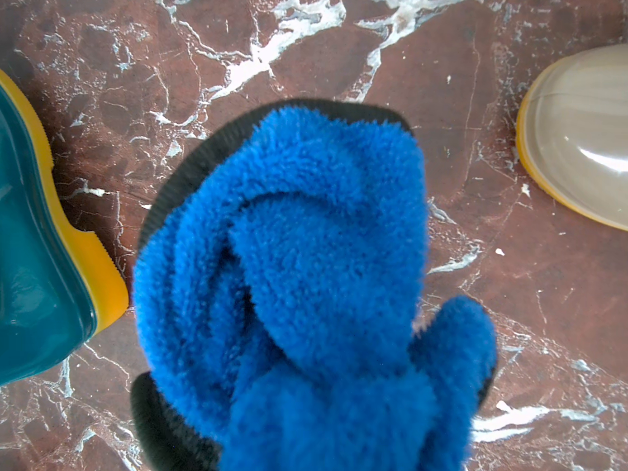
pixel 220,228 vs pixel 535,430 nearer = pixel 220,228
pixel 247,294 depth from viewpoint = 7 centimeters
pixel 11,98 camera range = 23 centimeters
straight-line distance pixel 535,430 to pixel 168,128 = 34 centimeters
depth at pixel 95,286 = 23 centimeters
